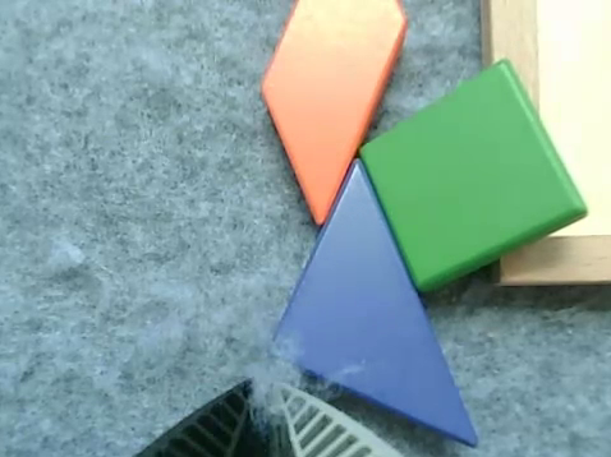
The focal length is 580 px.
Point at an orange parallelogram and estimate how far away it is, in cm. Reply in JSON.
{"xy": [332, 87], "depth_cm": 12.6}
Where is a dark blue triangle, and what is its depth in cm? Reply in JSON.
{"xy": [372, 321], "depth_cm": 12.0}
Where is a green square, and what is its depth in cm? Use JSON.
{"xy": [472, 176], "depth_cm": 11.6}
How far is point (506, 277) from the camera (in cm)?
12.1
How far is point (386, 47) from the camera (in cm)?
12.5
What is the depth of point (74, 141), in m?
0.138
